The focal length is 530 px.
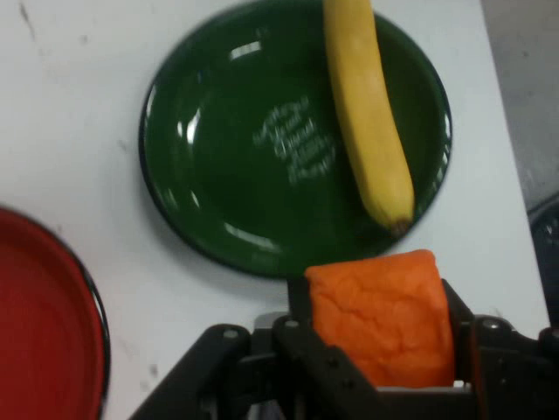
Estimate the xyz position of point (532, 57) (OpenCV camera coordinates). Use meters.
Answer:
(0.556, -0.335, 1.176)

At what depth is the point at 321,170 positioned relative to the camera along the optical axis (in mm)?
396

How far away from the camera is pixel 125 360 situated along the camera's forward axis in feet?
1.20

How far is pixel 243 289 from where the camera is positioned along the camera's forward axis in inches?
14.80

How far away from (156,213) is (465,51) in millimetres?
270

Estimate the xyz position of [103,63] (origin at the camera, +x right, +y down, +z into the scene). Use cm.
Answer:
(-14.2, -11.7, 42.7)

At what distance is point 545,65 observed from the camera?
1172 millimetres

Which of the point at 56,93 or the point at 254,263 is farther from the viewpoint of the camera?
the point at 56,93

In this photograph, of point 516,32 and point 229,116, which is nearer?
point 229,116

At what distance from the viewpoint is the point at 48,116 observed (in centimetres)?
41.6

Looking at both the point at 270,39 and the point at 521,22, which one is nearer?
the point at 270,39

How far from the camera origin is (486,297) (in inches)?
14.49

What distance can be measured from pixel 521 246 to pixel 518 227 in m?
0.01

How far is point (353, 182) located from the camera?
392 millimetres

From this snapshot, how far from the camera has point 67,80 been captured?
1.390 ft

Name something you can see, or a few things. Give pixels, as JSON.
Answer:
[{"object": "orange block", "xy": [381, 316]}]

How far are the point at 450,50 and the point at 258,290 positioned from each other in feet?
0.79

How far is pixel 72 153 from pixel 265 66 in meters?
0.16
